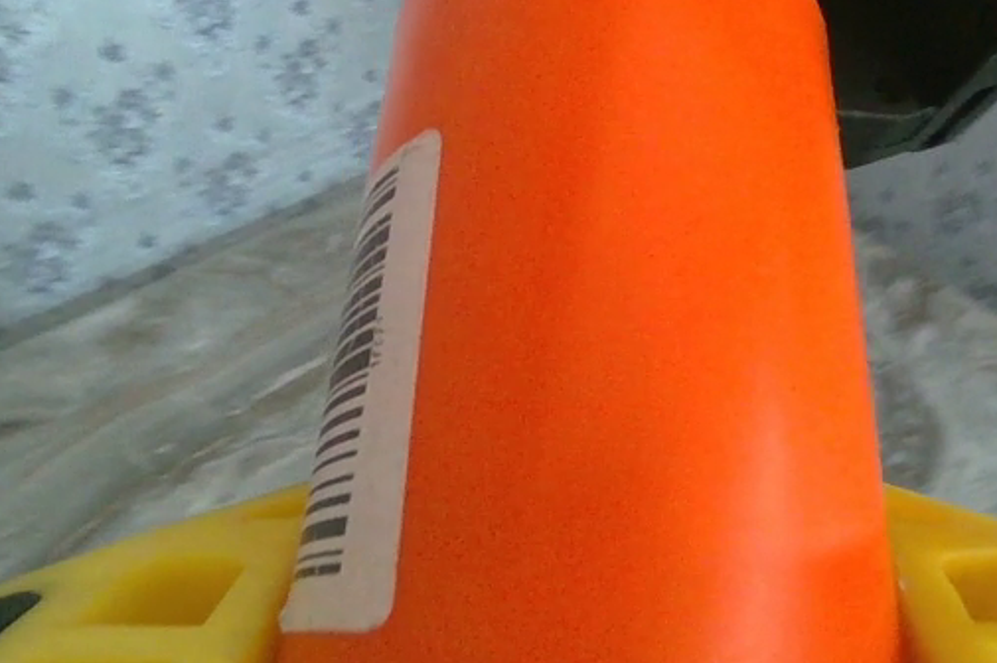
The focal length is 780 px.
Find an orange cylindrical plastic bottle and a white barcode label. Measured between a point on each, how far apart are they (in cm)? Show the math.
Orange cylindrical plastic bottle: at (642, 500), depth ≈ 5.1 cm
White barcode label: at (350, 543), depth ≈ 5.5 cm
Offset in the image plane ≈ 2.1 cm
Depth offset = 5.5 − 5.1 = 0.4 cm
Straight-line distance = √(offset in the image plane² + depth offset²) = √(2.1² + 0.4²) = 2.1 cm
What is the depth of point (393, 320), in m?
0.061
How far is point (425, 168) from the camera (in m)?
0.065
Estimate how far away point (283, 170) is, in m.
0.540
